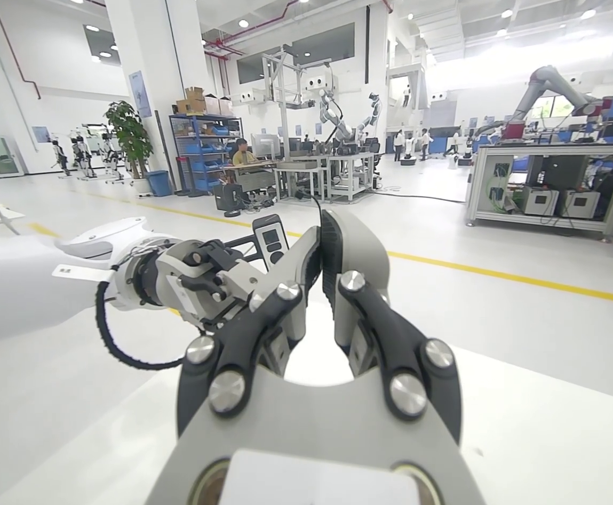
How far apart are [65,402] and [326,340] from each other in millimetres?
1415

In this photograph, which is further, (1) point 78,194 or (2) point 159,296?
(1) point 78,194

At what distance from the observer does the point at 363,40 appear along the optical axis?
5280 mm

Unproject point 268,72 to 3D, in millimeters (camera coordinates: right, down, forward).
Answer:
(-638, -3036, 3673)

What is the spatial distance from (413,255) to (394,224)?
832 mm

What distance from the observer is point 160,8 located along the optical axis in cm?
361.5

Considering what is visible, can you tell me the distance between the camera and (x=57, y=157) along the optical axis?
20.198 ft

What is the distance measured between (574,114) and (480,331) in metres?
2.747

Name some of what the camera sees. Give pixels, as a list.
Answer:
- zip tie (317,203)

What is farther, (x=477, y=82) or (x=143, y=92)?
(x=477, y=82)

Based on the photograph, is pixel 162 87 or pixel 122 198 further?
pixel 122 198

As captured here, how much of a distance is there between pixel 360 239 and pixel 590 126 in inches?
151.78

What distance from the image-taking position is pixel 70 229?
3.330m

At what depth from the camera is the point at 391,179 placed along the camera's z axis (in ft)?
16.800

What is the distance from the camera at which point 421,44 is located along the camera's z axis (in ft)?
18.470

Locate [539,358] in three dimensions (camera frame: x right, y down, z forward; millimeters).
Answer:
(1163, 518, 1191)

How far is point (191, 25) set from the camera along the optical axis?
12.717ft

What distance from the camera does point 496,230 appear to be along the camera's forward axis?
2565 mm
